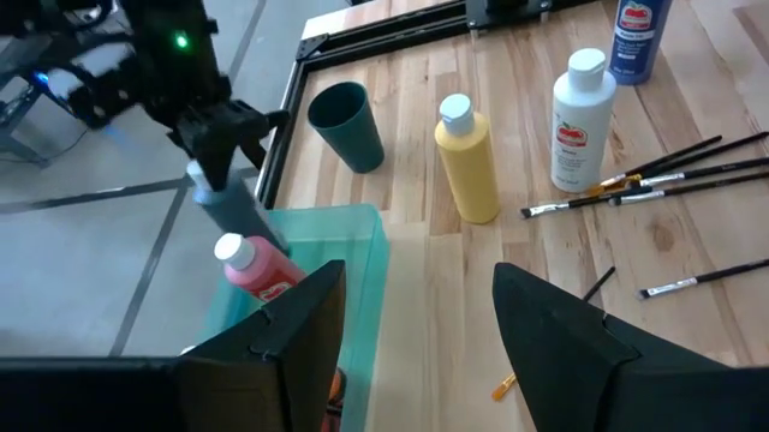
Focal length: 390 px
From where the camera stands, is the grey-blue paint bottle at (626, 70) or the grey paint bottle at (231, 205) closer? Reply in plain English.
Weighing the grey-blue paint bottle at (626, 70) against the grey paint bottle at (231, 205) for camera distance, the nearer is the grey paint bottle.

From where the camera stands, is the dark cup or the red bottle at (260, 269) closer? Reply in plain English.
Weighing the dark cup against the red bottle at (260, 269) for camera distance, the nearer is the red bottle.

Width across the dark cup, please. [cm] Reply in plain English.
The width across the dark cup works out to 6.7 centimetres.

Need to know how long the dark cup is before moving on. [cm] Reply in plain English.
Along its longest axis, the dark cup measures 11.6 centimetres.

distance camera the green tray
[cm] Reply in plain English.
The distance between the lens and the green tray is 50.1 centimetres.

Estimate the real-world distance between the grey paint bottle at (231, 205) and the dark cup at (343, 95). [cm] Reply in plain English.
As the crow flies, the grey paint bottle at (231, 205) to the dark cup at (343, 95) is 22.0 centimetres.

